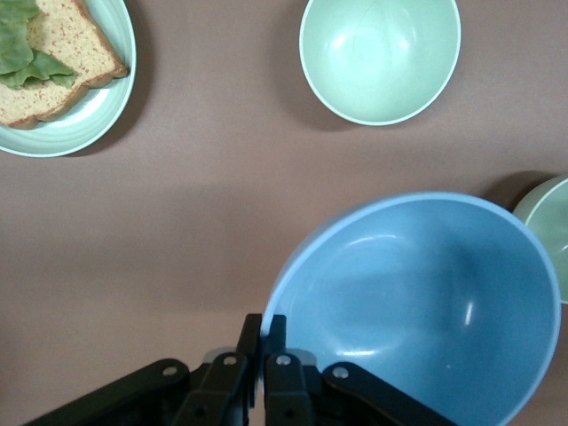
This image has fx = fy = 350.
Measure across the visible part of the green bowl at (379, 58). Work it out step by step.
Real size ≈ 13.0 cm
Edges: (301, 62), (456, 62)
Size in pixels = 456 − 301 = 155 px
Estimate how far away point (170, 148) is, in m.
0.355
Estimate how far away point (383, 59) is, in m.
0.332
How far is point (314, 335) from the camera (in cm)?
18.7
